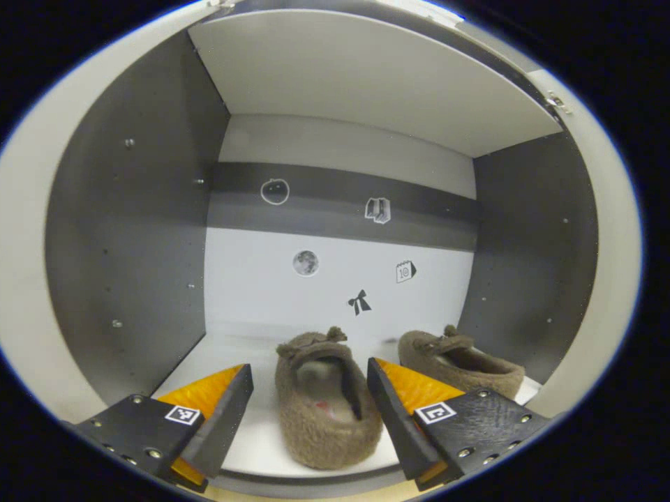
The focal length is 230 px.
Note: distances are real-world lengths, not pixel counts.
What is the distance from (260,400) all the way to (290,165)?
37.8 centimetres

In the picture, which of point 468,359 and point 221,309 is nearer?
point 468,359

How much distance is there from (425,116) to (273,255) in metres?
0.373

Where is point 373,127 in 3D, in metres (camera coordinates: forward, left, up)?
(0.350, -0.080, 0.258)

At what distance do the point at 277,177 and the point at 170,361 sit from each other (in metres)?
0.344

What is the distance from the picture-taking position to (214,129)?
0.260 m

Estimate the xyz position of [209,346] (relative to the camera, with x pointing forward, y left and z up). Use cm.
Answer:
(28.7, 19.8, -17.7)

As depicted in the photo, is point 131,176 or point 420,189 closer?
point 131,176

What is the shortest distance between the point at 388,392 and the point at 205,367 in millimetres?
265

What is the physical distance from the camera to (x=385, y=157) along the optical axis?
0.358m

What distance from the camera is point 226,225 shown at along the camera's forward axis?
0.316 m

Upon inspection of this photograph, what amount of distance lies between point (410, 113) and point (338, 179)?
7.48 inches

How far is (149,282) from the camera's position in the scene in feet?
0.539

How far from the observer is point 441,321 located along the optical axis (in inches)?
16.22

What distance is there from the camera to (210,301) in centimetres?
32.2

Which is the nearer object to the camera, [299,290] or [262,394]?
[262,394]

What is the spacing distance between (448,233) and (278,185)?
32.4cm

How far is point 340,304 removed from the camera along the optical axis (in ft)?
1.172

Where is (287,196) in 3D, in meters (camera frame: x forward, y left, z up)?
(0.331, 0.071, 0.097)

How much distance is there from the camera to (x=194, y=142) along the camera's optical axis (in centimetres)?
21.3

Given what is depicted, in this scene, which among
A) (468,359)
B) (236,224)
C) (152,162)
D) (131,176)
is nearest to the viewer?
(131,176)

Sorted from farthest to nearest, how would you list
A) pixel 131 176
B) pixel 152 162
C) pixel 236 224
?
1. pixel 236 224
2. pixel 152 162
3. pixel 131 176

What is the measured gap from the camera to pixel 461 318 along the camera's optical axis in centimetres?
41.8
